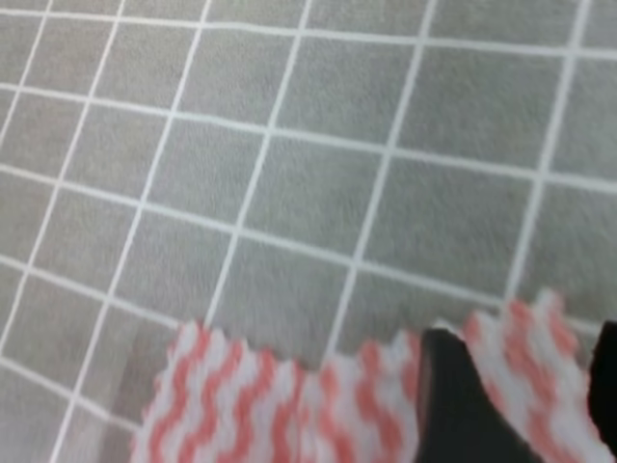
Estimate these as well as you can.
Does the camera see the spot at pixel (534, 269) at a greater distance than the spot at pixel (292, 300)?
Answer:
No.
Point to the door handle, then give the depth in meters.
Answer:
Not in view.
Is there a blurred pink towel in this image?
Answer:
Yes.
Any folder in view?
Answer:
No.
